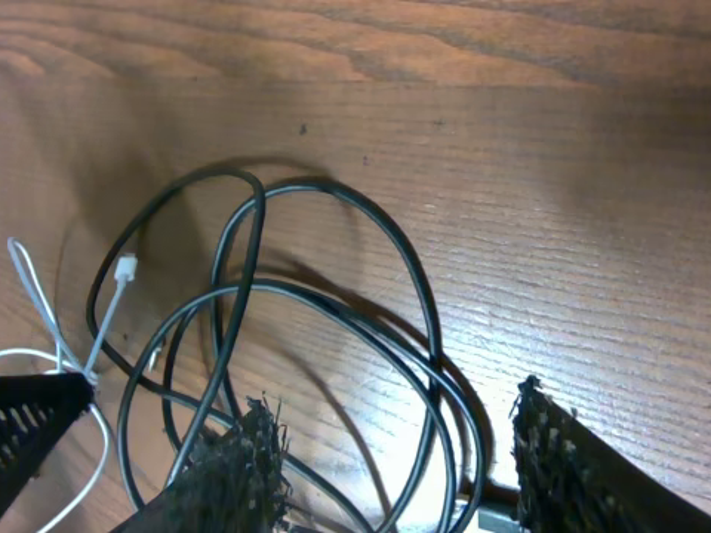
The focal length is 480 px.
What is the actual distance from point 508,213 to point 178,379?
211 mm

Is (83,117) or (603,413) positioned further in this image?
(83,117)

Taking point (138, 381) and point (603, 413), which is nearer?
point (603, 413)

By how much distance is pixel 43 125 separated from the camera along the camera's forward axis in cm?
33.4

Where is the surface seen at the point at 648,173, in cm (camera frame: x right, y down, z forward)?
(10.5, -3.3, 16.5)

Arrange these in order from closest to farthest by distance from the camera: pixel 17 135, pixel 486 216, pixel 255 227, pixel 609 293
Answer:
pixel 609 293, pixel 486 216, pixel 255 227, pixel 17 135

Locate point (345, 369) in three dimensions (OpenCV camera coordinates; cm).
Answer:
(-0.4, 4.9, 23.1)

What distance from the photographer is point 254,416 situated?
0.287ft

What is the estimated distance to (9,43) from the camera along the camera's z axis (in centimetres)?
34.7

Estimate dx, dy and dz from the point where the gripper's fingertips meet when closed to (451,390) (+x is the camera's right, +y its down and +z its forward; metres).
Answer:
(0.036, 0.018, 0.107)

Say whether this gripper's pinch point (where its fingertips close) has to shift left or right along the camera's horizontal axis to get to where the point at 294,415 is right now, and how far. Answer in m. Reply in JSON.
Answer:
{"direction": "left", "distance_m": 0.036}

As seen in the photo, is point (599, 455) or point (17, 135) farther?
point (17, 135)

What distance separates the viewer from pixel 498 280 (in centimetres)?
19.3

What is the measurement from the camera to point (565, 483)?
70 mm

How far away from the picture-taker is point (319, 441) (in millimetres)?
241

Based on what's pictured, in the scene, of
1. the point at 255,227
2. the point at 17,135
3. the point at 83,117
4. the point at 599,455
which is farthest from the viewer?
the point at 17,135

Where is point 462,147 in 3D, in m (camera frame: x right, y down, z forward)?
(0.045, -0.050, 0.197)

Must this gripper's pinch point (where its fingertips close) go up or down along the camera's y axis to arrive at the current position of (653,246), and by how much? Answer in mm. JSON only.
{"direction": "up", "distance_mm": 42}

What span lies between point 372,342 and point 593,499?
160 millimetres

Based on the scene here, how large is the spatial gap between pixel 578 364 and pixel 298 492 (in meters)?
0.156

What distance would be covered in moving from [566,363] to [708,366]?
4.7 cm

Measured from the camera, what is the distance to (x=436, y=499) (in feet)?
0.696

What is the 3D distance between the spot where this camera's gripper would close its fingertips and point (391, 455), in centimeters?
13.9

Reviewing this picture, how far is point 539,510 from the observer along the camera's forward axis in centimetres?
8.2

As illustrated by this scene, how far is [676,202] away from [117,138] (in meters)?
0.297

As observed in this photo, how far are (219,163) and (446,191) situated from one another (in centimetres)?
12.8

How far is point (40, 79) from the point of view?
33.3cm
